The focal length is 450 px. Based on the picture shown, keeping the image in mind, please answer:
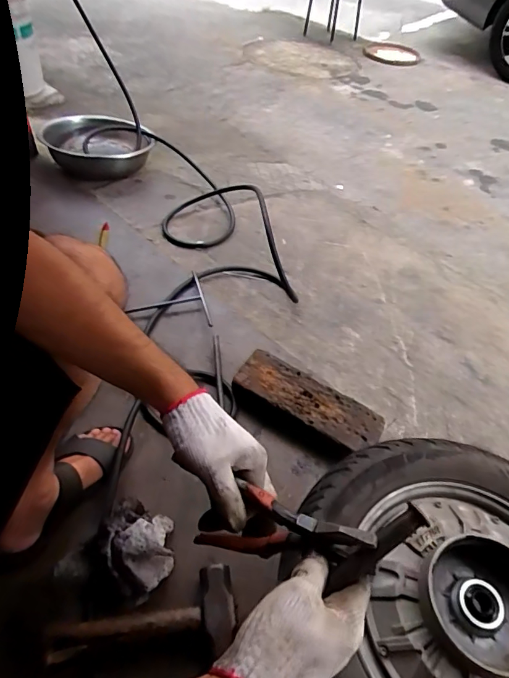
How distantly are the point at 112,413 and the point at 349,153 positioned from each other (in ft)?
6.06

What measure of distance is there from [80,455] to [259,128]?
2052 millimetres

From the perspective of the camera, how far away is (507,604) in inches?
18.56

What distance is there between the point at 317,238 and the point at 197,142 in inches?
35.06

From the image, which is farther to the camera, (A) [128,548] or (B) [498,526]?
(A) [128,548]

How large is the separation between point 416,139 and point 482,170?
41.2 centimetres

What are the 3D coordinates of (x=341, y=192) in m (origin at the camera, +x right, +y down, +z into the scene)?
(0.390, -0.654, 1.984)

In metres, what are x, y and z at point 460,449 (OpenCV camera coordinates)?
(0.273, 0.146, 0.590)

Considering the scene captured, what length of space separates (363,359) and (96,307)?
29.40 inches

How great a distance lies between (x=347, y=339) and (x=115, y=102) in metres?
2.04

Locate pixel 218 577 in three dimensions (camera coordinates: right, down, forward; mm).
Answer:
(-52, 350, 652)

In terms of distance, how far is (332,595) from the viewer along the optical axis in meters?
0.34

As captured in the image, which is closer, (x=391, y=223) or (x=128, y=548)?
(x=128, y=548)

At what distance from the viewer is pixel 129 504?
0.71 m

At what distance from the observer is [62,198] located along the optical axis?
1381 millimetres

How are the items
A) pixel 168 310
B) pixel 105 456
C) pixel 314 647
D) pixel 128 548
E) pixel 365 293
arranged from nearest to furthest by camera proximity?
pixel 314 647
pixel 128 548
pixel 105 456
pixel 168 310
pixel 365 293

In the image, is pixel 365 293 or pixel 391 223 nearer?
pixel 365 293

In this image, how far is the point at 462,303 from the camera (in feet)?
4.45

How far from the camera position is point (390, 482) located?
553 millimetres

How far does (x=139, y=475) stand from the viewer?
0.80m

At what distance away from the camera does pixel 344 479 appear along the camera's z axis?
553 mm

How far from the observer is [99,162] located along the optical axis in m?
1.42

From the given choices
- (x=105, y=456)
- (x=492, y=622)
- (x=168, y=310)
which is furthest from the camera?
(x=168, y=310)
